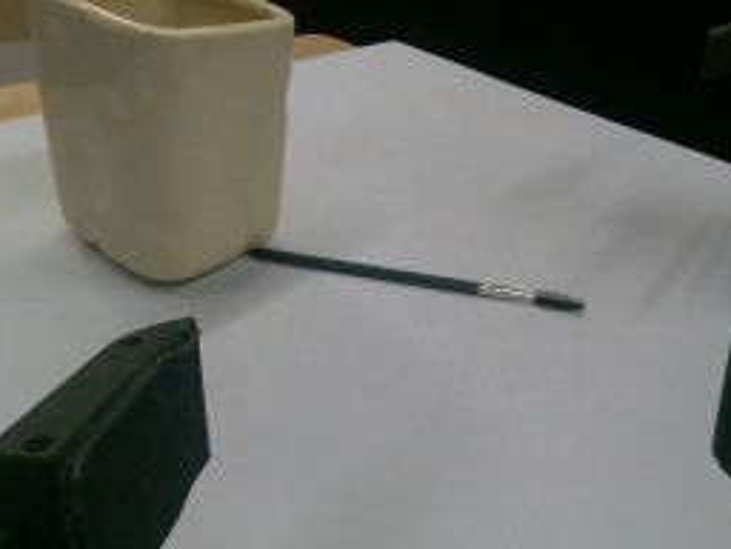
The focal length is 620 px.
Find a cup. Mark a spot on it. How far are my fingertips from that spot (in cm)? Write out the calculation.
Where the fingertips would meet: pixel (452, 354), depth ≈ 11.2 cm
Cup: pixel (164, 70), depth ≈ 21.3 cm
Ahead = object depth − fingertip depth = 21.3 − 11.2 = 10.1 cm
Right of the fingertips ≈ -9.0 cm
Down from the fingertips ≈ -9.6 cm
Straight-line distance = √(ahead² + right² + down²) = √(10.1² + (-9.0)² + (-9.6)²) = 16.6 cm
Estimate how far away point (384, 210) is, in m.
0.371
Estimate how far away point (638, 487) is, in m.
0.237
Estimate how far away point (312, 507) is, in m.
0.203
